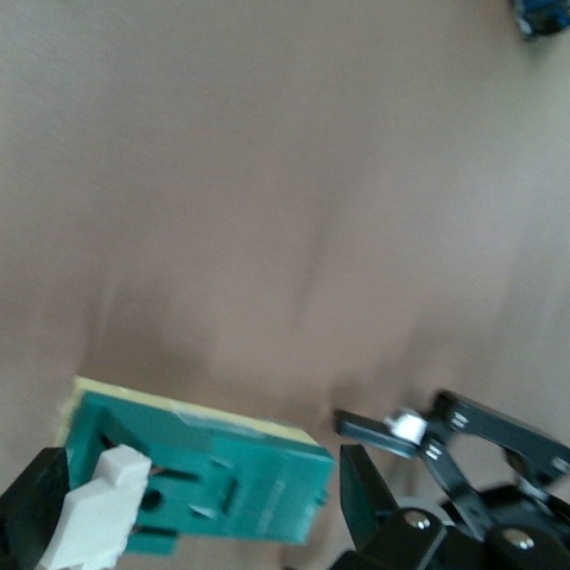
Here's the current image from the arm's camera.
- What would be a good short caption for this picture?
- Robot gripper beside a teal plastic part
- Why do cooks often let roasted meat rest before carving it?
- Resting helps the meat hold on to its juices when it is cut.
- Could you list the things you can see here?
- A teal plastic part with a pale yellow edge, a white plastic piece, black gripper parts with metal screws, and a small blue and black object in the corner, all over a beige-brown surface.
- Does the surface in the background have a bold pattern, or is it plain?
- Plain, with soft shadows
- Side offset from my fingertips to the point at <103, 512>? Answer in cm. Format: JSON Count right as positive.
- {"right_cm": -2.7}
